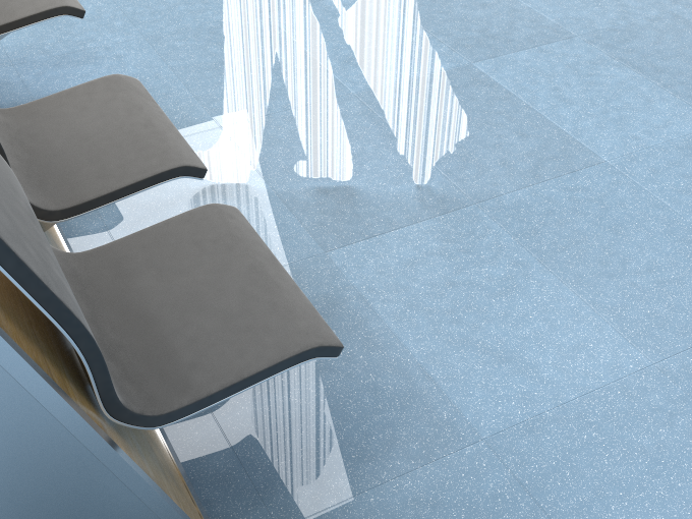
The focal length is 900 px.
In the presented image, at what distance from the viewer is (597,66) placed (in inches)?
131

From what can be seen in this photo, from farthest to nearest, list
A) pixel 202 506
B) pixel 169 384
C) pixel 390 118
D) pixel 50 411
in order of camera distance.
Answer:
pixel 390 118, pixel 202 506, pixel 169 384, pixel 50 411

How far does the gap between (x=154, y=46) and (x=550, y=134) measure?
1.50 metres

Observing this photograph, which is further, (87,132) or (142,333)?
(87,132)

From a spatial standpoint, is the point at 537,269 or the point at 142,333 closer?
the point at 142,333

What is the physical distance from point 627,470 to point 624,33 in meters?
2.17

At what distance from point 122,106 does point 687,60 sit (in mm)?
2168

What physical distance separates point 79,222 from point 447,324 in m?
1.08

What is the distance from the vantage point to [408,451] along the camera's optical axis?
1.92 metres

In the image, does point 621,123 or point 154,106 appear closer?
point 154,106

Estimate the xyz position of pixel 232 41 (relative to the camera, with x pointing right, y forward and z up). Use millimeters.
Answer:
(-301, 2422, 578)

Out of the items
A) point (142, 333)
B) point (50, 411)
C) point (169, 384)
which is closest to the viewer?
point (50, 411)

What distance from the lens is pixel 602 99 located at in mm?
3135

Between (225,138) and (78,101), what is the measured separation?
1.54 ft

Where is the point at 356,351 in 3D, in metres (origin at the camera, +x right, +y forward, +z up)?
(0.03, 2.15, -0.22)

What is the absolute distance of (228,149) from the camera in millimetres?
2629

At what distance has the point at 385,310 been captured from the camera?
2.27 m

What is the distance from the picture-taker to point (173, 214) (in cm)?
258

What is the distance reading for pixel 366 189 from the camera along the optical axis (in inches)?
106

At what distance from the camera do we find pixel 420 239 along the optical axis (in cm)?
250

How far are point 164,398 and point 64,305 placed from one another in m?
0.31

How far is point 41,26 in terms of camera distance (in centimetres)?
352

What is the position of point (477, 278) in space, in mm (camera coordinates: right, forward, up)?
(346, 2374, -50)
